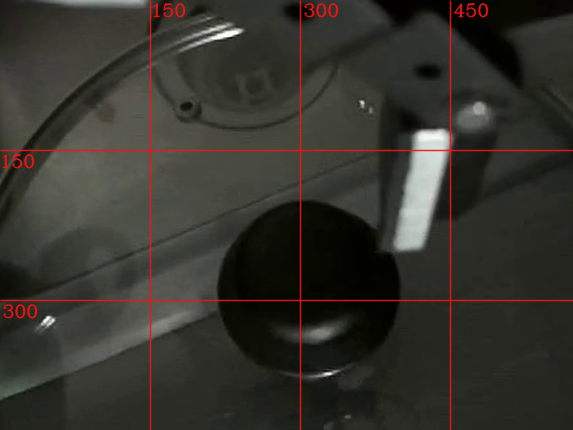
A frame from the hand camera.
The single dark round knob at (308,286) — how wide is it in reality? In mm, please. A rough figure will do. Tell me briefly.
In reality, the single dark round knob at (308,286) is 55 millimeters wide.

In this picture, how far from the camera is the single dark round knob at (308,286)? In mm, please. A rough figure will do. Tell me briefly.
The camera is separated from the single dark round knob at (308,286) by 291 millimeters.

